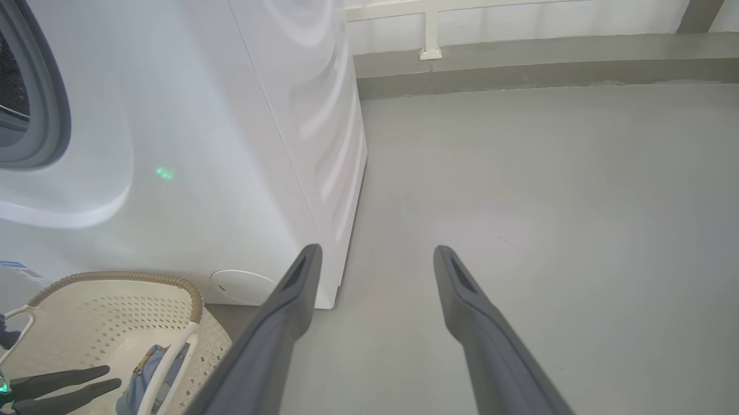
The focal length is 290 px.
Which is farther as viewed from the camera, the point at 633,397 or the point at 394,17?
the point at 394,17

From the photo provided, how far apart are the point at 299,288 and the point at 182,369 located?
309mm

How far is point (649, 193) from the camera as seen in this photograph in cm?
54.1

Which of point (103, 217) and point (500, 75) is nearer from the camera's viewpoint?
point (103, 217)

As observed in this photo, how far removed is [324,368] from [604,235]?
52.4 cm

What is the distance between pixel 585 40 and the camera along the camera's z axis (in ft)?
3.088

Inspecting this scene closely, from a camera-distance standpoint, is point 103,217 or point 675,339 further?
point 675,339

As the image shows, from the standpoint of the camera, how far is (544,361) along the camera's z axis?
36.6 centimetres

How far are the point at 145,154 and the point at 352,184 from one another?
0.369 meters

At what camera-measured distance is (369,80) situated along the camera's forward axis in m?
0.951

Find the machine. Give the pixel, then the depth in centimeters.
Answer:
(202,144), 22.7 centimeters

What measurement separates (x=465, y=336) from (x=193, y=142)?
0.244 meters

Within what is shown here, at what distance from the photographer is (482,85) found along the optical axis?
906mm

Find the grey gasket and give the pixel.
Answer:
(48, 104)

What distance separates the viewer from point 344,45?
20.06 inches

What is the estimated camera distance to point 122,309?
44.4 centimetres

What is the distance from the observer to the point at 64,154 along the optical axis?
280 mm

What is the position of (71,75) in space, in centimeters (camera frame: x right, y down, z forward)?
(-23.7, -12.4, 21.3)

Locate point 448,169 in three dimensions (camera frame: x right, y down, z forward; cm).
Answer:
(18.6, -14.4, 67.5)

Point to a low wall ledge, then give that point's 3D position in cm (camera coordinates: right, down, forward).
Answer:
[519,58], at (47.6, -54.9, 89.0)
